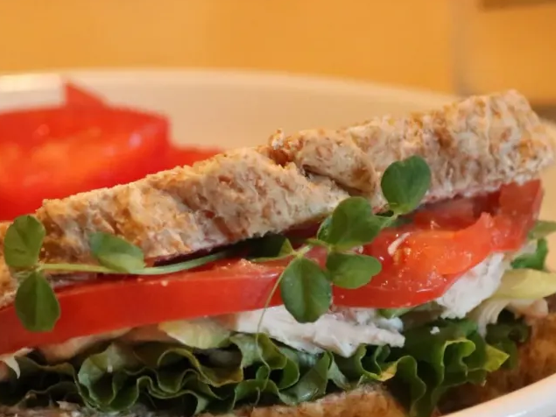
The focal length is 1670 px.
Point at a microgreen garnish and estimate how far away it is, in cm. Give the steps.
Pixel: (292, 278)
Endpoints: (17, 278), (415, 208)
Apparent size = sqrt((415 - 17)^2 + (278 - 208)^2) = 404 px
Real size ≈ 6.6 cm
Depth = focal length * real size / apparent size = 1670 * 6.6 / 404 = 27.3 cm
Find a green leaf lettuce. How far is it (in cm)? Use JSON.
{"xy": [258, 373], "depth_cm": 28.4}
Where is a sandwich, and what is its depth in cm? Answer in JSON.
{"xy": [232, 307], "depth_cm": 27.7}
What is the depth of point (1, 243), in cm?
27.2
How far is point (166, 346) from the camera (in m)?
0.286
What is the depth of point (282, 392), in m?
0.288
